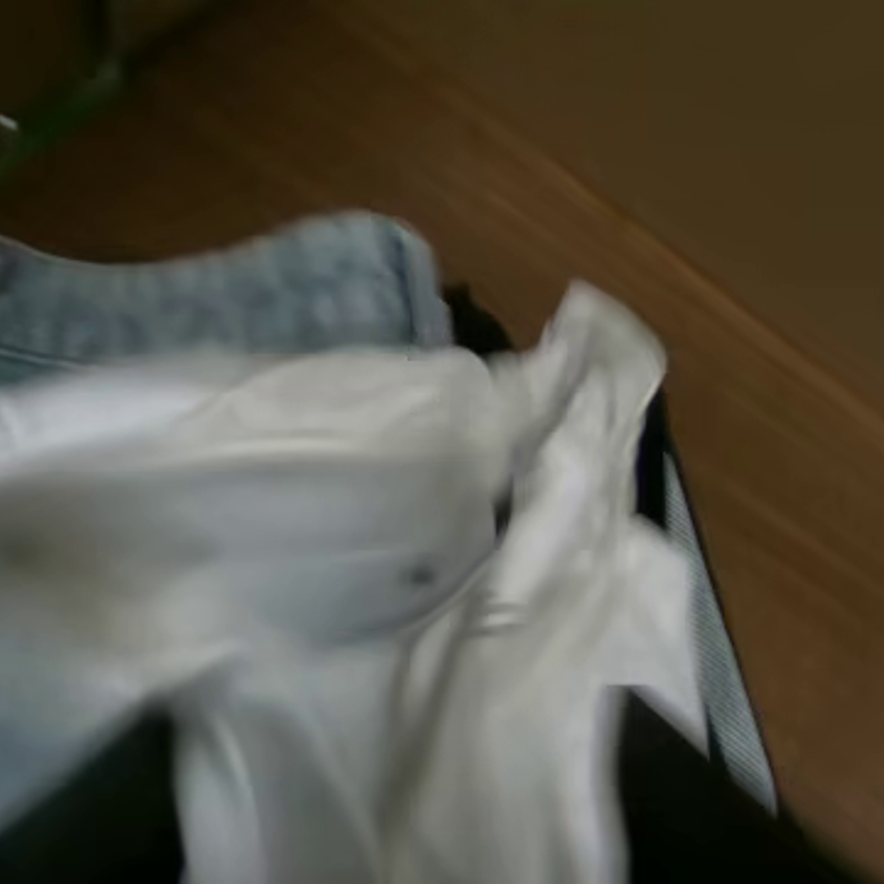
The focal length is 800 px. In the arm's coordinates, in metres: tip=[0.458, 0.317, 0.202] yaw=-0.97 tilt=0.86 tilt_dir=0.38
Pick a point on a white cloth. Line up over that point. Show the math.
White cloth: pixel (200, 541)
Spot straight below the gripper: (263, 747)
Gap right in the picture ≈ -0.029 m
Gap up in the picture ≈ 0.065 m
Picture right, in the arm's axes = (cos(yaw), sin(yaw)) = (cos(-0.97), sin(-0.97)) = (0.565, -0.825)
Picture up, in the arm's axes = (-sin(yaw), cos(yaw)) = (0.825, 0.565)
Move = gap right * picture right + gap up * picture up = -0.029 * (0.565, -0.825) + 0.065 * (0.825, 0.565) = (0.037, 0.061) m
Goal = tip + move = (0.458, 0.317) + (0.037, 0.061) = (0.495, 0.378) m
Distance to move = sqrt(0.037^2 + 0.061^2) = 0.071 m
Lined up before the move (within 0.02 m)? 0.071 >= 0.02, so no
